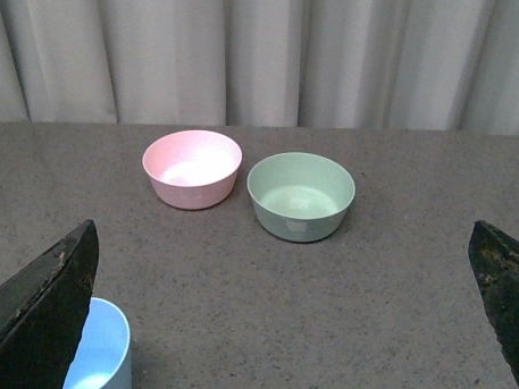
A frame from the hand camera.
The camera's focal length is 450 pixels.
With respect to the fingers, the blue cup at 105,324 is located on the left.
Only counting the approach direction, the blue cup at 105,324 is forward of the fingertip plane by six inches.
In the gripper frame, the vertical correction needed to align with the blue cup at 105,324 is nine inches down.
